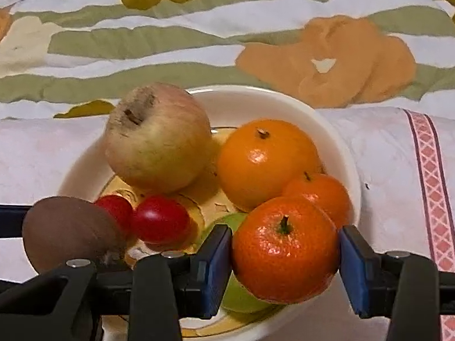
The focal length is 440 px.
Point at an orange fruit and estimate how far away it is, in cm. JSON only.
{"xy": [286, 246], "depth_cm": 12.5}
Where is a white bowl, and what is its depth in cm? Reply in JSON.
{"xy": [228, 104], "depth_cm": 31.8}
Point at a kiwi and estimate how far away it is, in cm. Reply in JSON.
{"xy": [64, 230], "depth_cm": 18.8}
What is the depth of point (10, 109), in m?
0.736
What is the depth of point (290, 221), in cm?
13.0
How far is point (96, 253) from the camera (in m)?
0.187
